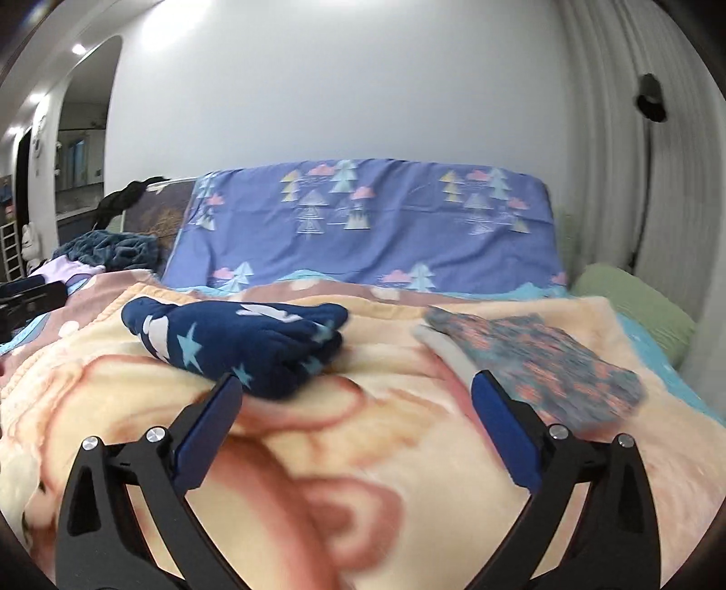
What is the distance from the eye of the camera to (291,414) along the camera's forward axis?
0.256m

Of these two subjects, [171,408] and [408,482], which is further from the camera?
[171,408]

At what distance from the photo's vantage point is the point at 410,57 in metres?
0.850

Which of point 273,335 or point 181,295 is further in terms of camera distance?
point 181,295

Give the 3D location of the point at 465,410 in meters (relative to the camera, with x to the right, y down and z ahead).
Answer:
(0.113, 0.125, 0.264)

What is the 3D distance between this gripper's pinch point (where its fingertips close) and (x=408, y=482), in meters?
0.131

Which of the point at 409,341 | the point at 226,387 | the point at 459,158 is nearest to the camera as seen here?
the point at 226,387

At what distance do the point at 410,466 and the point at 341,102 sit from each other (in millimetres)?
1184

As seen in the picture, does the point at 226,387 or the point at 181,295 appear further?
the point at 181,295

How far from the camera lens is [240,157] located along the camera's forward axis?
100.6cm

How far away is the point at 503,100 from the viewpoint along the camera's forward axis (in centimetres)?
88.5

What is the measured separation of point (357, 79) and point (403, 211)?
0.626 m

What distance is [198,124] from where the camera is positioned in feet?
3.149

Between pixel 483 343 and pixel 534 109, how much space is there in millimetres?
1283

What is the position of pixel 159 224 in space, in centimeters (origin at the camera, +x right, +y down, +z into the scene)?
(-85.3, -29.6, 92.8)

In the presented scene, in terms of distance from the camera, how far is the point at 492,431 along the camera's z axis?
87 millimetres

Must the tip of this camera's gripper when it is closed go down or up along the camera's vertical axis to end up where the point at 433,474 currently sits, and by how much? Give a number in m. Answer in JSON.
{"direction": "down", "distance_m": 0.111}

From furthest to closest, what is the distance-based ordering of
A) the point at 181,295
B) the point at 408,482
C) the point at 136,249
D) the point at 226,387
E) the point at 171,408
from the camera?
the point at 136,249, the point at 181,295, the point at 171,408, the point at 408,482, the point at 226,387

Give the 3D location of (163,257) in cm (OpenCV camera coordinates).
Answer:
(-78.2, -14.8, 90.0)

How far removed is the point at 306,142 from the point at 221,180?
0.374m

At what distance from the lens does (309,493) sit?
17.4 cm

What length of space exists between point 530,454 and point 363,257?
2.772 feet

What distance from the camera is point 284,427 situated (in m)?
0.238

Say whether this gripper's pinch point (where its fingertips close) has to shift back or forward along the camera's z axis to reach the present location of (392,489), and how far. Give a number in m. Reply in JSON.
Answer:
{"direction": "forward", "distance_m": 0.048}

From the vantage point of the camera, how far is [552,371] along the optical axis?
0.756ft

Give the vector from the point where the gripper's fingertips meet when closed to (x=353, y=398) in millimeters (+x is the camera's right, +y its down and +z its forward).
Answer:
(-9, 78, 162)

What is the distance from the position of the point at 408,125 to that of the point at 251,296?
87.6 centimetres
